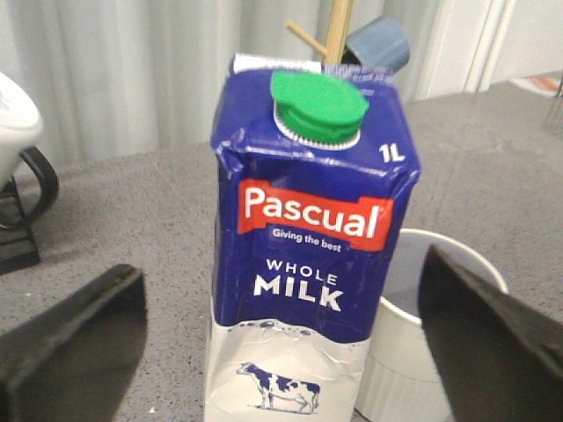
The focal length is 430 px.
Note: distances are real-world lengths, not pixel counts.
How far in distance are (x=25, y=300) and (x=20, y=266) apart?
0.041m

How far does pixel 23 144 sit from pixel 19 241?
107 mm

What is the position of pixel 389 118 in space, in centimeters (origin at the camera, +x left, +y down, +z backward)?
(-3.9, -2.7, -15.6)

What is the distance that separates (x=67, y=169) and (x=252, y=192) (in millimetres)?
428

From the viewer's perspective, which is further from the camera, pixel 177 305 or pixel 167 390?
pixel 177 305

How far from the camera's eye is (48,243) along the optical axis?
38.3 cm

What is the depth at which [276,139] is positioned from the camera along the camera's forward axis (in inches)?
5.38

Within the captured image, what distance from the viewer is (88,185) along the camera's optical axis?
0.469 meters

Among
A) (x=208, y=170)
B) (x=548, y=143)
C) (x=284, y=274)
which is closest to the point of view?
(x=284, y=274)

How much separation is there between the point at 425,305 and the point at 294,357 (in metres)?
0.092

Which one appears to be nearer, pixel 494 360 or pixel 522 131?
pixel 494 360

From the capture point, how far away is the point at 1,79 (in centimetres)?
30.6

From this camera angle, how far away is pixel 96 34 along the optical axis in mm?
485

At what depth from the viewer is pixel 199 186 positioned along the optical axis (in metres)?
0.490

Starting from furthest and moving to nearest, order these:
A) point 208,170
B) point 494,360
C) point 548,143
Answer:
point 548,143, point 208,170, point 494,360

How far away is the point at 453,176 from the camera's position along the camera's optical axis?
22.83 inches

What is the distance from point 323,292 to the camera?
15.9 centimetres

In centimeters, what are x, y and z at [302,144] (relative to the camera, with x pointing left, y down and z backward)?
(-0.6, -1.5, -13.6)

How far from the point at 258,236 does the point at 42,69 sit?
441 mm

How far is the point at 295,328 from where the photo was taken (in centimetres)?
17.1

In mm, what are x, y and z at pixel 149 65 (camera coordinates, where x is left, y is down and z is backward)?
(162, -154, -531)

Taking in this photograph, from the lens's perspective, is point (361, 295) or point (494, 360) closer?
point (494, 360)

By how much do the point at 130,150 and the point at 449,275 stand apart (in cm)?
53.5
